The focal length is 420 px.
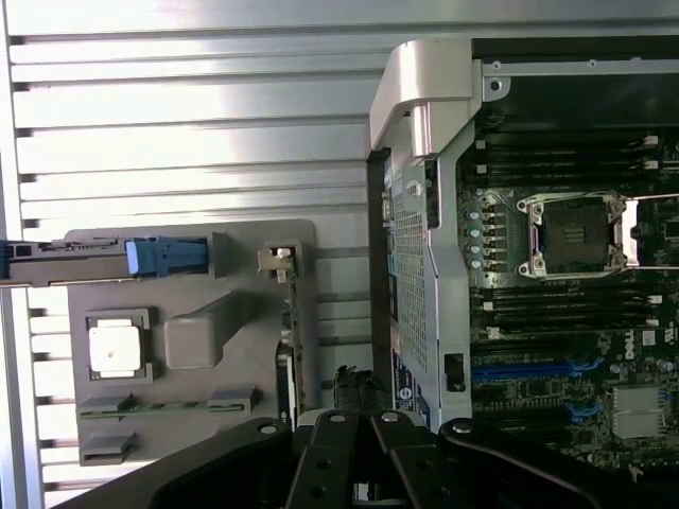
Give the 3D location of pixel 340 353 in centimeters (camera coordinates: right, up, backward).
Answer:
(0.1, -8.6, -38.0)

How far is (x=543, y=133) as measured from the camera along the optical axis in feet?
1.17

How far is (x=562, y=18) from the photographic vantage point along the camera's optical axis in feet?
1.21

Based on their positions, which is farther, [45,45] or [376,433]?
[45,45]

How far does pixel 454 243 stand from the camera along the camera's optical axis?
8.79 inches

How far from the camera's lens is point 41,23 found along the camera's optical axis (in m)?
0.36

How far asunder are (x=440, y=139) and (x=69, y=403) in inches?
15.31

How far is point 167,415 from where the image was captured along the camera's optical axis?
0.37 meters

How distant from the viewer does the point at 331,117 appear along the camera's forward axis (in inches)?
14.60

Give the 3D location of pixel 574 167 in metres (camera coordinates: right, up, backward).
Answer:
(0.205, 0.080, -0.359)

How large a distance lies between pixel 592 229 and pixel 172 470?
383 mm

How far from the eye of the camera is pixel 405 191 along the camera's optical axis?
222 millimetres

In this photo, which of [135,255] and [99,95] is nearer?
[135,255]

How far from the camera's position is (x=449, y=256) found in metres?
0.22

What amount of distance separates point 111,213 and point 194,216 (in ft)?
0.24

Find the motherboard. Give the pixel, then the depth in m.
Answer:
(573, 297), 0.364 m

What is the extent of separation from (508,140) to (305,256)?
20.2 centimetres

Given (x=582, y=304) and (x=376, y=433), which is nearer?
(x=376, y=433)
